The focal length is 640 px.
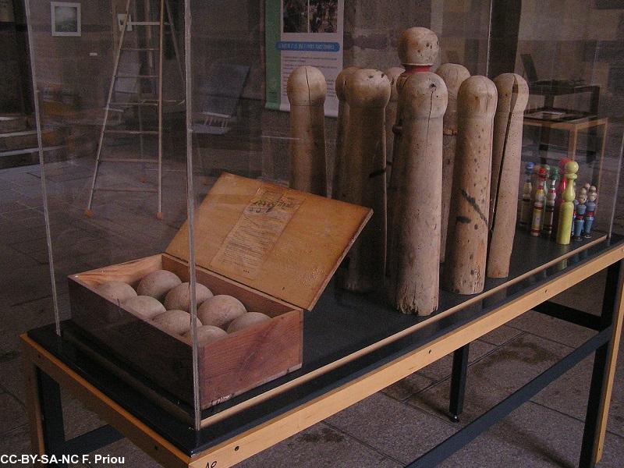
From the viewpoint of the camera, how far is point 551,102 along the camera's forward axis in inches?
67.7

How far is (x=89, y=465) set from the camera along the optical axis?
6.26 feet

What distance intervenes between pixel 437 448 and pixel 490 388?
1225 millimetres

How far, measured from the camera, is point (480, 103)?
44.1 inches

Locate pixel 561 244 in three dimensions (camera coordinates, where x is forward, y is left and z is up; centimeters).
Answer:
(154, -61, -3)

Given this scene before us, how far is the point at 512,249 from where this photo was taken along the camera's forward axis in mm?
1399

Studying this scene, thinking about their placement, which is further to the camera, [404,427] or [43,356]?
[404,427]

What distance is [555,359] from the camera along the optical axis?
258 centimetres

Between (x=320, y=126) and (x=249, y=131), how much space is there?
0.26 metres

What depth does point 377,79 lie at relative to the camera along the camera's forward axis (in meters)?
1.12

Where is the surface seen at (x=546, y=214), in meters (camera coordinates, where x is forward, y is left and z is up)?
(1.59, -0.59, 0.05)

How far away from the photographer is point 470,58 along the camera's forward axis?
64.7 inches

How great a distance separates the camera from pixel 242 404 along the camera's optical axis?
0.85m

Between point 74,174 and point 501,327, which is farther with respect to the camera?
point 501,327

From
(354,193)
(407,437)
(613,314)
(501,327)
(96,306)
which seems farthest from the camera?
(501,327)

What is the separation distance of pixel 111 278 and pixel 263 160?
1.06ft

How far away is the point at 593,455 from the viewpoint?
188 centimetres

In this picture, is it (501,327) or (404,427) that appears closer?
(404,427)

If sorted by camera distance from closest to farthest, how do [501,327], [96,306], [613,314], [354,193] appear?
[96,306], [354,193], [613,314], [501,327]

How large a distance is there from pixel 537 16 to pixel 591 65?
23cm

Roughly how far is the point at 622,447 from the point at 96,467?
1.63 metres

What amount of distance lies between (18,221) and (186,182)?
3.57 m

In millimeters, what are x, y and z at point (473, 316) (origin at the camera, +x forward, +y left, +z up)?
(1151, -292, -149)
